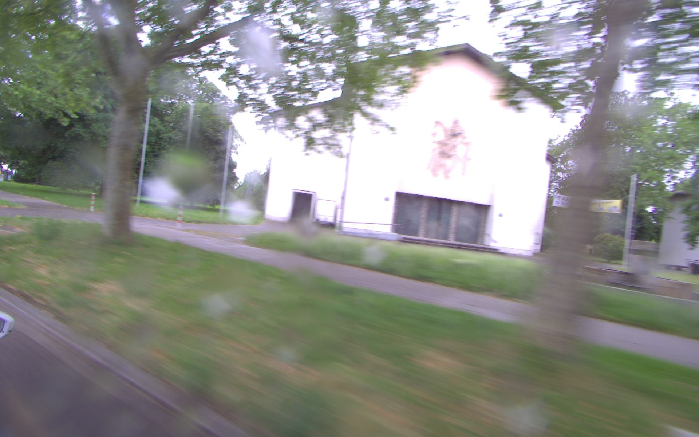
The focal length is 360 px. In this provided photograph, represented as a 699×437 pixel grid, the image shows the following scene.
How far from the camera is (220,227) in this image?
66.8 feet

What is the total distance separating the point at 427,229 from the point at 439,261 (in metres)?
17.6

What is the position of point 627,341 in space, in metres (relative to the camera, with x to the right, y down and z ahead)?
(4.51, 1.78, 5.86)

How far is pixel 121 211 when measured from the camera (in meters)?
8.21

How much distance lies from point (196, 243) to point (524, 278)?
971cm

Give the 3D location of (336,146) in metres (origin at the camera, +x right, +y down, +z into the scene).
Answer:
(-0.52, -2.84, 12.93)

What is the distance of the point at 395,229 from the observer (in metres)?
27.0

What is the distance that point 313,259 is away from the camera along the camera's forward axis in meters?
11.0

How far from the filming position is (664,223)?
41.5 m

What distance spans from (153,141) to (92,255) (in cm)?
3069

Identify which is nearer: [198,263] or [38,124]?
[198,263]

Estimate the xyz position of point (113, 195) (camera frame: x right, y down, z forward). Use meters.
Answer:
(-5.37, -0.73, 8.13)

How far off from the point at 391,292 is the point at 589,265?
4.35 meters

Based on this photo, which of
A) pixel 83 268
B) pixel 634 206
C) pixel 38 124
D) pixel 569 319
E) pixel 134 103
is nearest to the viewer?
pixel 569 319

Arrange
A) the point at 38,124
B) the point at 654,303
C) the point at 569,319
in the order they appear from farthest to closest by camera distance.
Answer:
1. the point at 38,124
2. the point at 654,303
3. the point at 569,319

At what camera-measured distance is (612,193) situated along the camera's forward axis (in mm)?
3412

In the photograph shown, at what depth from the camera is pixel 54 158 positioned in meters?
30.0

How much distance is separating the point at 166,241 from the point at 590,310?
10435 mm

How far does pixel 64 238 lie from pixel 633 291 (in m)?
14.1

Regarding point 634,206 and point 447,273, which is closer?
point 447,273

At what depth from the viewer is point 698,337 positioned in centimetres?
653

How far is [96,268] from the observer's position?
6.31 metres
